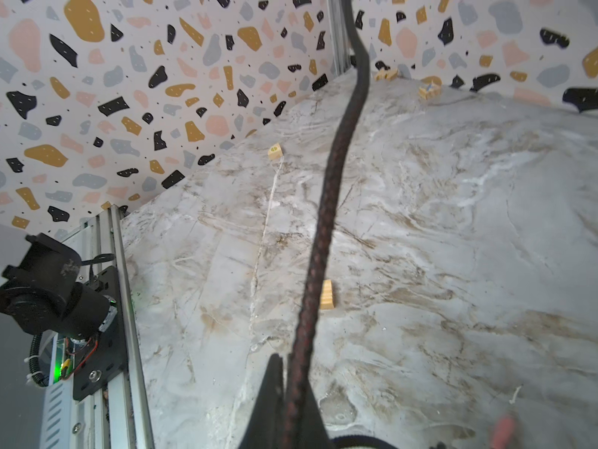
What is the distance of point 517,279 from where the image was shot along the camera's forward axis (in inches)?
11.10

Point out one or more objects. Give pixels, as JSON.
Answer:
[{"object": "cable", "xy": [332, 186]}]

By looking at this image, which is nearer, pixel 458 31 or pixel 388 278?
pixel 388 278

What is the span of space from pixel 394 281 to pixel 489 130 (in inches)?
12.18

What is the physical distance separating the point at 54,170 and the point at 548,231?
0.830 meters

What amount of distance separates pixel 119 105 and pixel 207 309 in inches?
18.10

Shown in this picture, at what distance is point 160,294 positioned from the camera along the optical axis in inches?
15.18

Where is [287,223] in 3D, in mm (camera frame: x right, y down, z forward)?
(-20, -1, 411)

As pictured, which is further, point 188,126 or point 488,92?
point 188,126

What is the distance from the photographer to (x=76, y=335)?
32.8 centimetres

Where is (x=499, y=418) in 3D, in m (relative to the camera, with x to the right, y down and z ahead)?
(0.165, 0.150, 0.220)

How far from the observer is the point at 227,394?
27.7cm

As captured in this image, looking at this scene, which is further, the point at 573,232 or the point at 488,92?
the point at 488,92

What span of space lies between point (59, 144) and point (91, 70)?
155mm

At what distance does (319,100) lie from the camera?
2.117 ft

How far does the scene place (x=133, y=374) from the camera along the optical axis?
12.41 inches

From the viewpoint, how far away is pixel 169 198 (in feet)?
1.791

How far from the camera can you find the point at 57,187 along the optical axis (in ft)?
1.687
